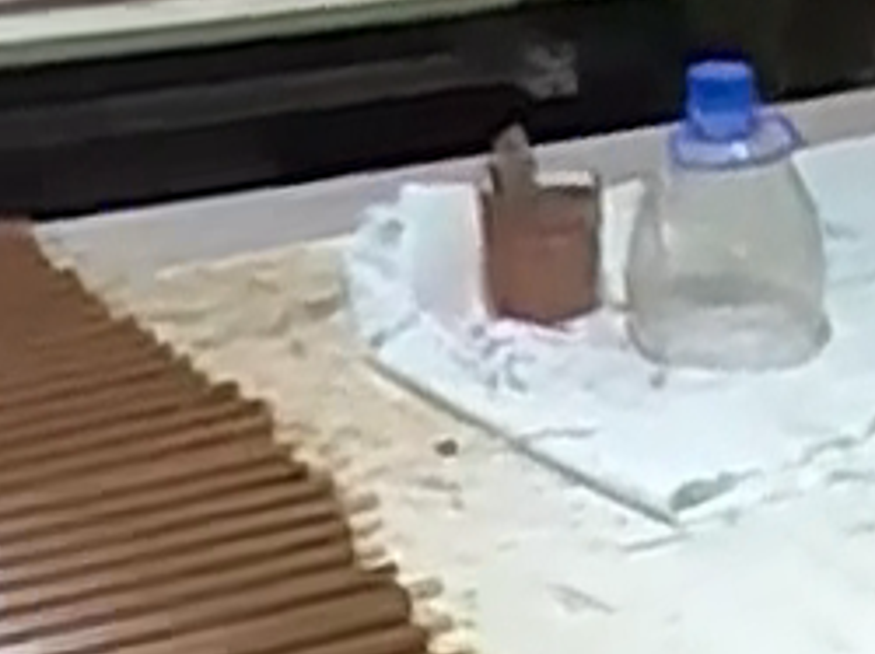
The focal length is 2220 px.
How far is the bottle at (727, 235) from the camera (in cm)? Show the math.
Edges: (709, 59), (733, 370)
True size ≈ 14.5 cm
Apparent size = sqrt((733 - 709)^2 + (370 - 59)^2) = 312 px
Depth = focal length * true size / apparent size = 2220 * 14.5 / 312 = 103.2 cm
